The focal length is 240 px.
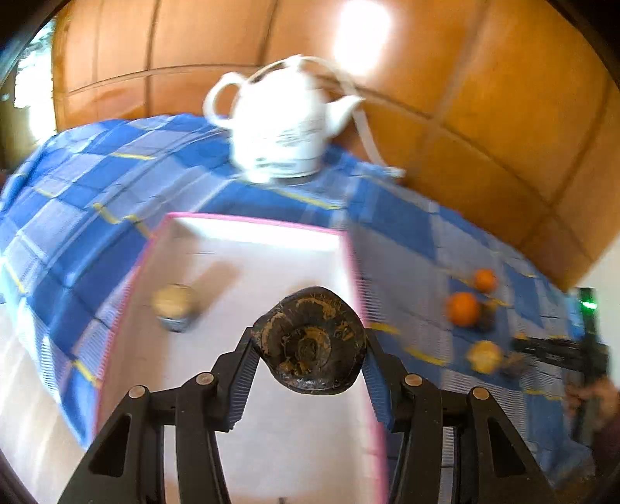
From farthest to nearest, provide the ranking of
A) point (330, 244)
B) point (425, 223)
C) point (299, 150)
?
point (425, 223), point (299, 150), point (330, 244)

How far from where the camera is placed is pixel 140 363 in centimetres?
14.2

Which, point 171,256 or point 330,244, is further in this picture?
point 330,244

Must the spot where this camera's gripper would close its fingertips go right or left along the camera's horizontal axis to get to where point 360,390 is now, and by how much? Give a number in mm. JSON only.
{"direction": "right", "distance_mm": 40}

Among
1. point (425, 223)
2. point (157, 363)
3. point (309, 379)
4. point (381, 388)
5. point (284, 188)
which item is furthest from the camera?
point (425, 223)

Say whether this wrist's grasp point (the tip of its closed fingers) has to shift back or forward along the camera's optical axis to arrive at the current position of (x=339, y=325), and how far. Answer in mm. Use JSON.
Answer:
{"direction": "back", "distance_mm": 26}

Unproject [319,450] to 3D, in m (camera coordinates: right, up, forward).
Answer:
(0.008, -0.130, 0.136)

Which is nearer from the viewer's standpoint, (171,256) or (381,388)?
(381,388)

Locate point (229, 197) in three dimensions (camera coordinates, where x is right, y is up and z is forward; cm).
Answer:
(-10.4, 9.6, 29.5)

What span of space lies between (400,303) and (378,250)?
0.076 m

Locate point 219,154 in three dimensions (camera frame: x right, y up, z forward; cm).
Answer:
(-15.7, 20.4, 36.4)

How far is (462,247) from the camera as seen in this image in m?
0.368

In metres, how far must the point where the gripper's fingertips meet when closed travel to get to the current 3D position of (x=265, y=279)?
0.104

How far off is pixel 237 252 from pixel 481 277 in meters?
0.349

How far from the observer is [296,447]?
0.440 feet

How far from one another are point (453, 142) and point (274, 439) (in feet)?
1.830

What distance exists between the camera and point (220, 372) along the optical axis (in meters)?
0.078

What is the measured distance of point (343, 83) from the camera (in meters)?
0.365

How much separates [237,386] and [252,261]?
167mm

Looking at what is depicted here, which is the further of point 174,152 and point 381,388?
point 174,152

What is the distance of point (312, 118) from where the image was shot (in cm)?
27.8

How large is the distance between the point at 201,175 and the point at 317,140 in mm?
179

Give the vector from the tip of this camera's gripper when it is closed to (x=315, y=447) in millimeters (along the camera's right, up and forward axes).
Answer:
(6, -93, 6)

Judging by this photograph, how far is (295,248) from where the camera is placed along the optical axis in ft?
0.835

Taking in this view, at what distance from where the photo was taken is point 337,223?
291mm

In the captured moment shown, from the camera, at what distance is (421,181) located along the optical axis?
1.519ft

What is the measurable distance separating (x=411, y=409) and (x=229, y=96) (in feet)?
2.087
